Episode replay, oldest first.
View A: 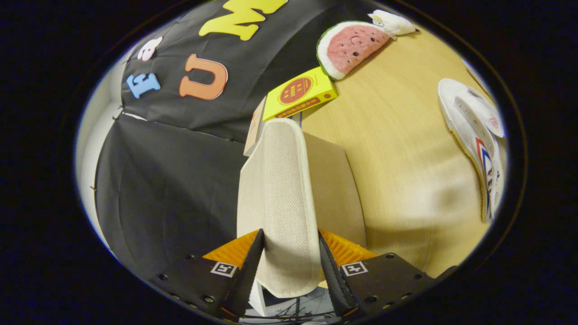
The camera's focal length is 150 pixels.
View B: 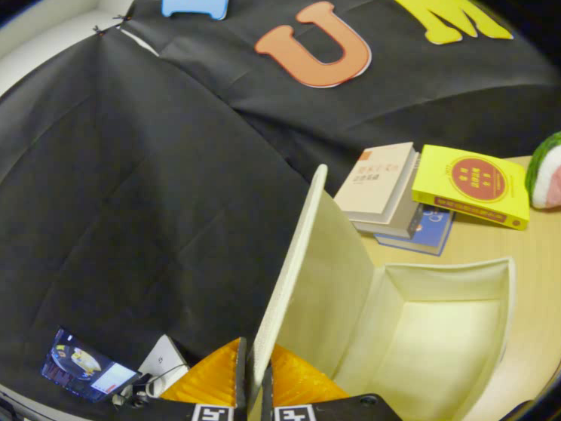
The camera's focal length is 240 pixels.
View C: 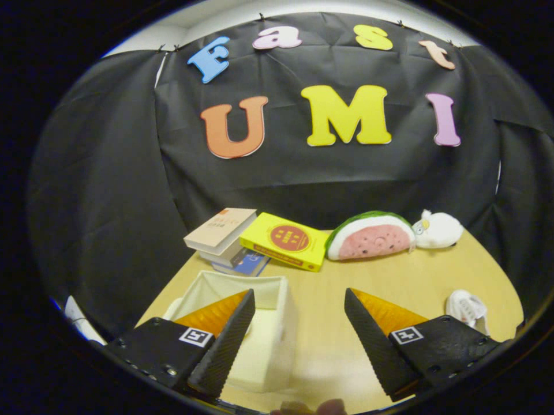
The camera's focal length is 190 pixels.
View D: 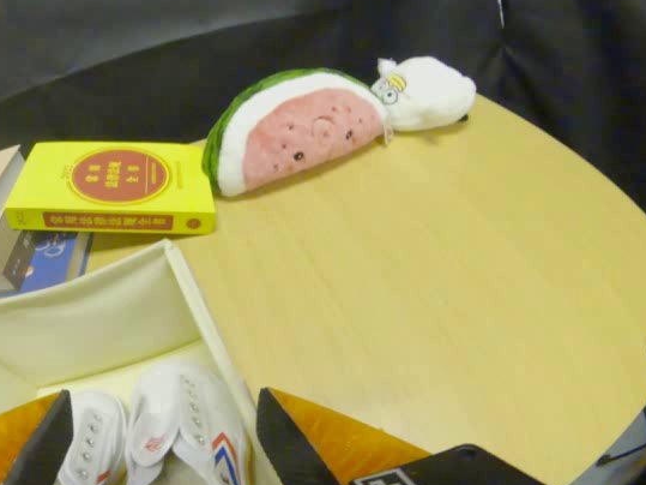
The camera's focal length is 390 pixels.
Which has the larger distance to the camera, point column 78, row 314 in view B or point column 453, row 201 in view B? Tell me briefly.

Farther: point column 78, row 314 in view B

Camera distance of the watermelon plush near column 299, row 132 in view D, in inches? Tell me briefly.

The camera is 20.0 inches from the watermelon plush near column 299, row 132 in view D.

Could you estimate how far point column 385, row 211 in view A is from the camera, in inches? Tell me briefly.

It's roughly 7.7 inches from the lens.

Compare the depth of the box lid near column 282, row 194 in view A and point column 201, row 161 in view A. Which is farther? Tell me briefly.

My answer is point column 201, row 161 in view A.

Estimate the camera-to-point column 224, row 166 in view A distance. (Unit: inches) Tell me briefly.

Close to 37.0 inches.

